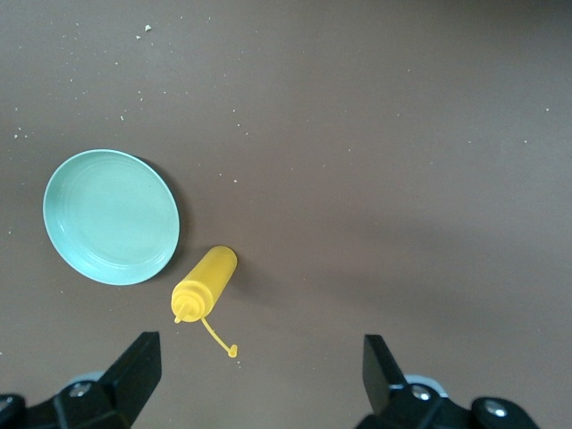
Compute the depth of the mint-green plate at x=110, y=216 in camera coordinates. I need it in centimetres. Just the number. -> 50.6
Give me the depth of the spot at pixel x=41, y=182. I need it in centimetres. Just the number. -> 50.6
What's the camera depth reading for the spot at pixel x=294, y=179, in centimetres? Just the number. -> 48.1
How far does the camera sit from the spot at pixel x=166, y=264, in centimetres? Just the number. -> 52.4
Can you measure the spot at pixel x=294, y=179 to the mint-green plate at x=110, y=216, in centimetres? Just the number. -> 27.7
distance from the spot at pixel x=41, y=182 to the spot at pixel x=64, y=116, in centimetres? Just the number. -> 10.7
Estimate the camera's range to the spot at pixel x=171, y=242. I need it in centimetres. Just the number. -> 49.6
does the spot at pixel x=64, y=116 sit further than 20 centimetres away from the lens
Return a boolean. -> true
